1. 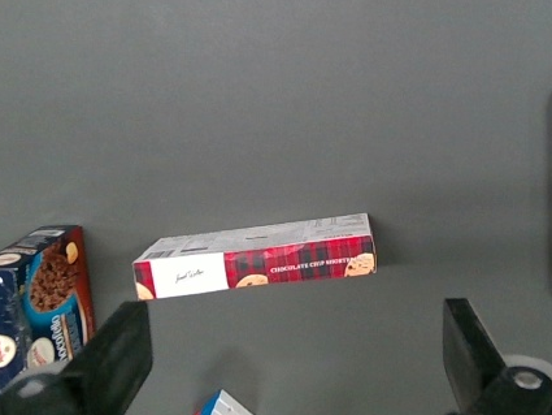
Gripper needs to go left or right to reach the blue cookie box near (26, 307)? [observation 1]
I'd say left.

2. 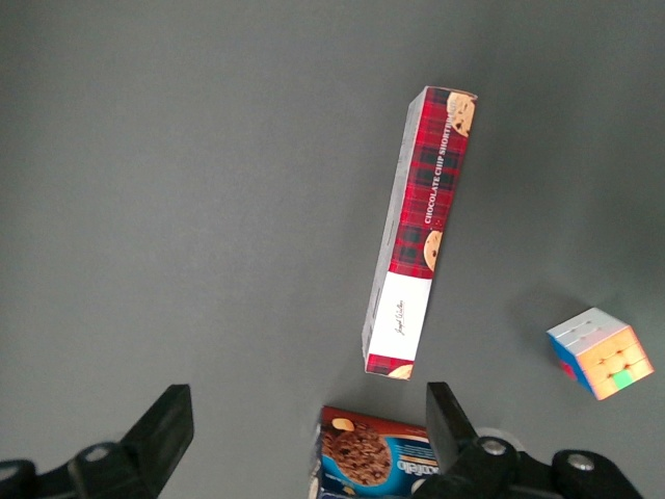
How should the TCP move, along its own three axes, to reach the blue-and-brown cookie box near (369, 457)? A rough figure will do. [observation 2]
0.05 m to the right, 0.18 m down and 0.20 m forward in the gripper frame.

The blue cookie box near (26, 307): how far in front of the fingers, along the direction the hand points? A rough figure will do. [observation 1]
About 0.29 m along the axis.

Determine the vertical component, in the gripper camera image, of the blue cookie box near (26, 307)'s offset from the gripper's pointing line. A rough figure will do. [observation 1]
0.16 m down in the tool frame.

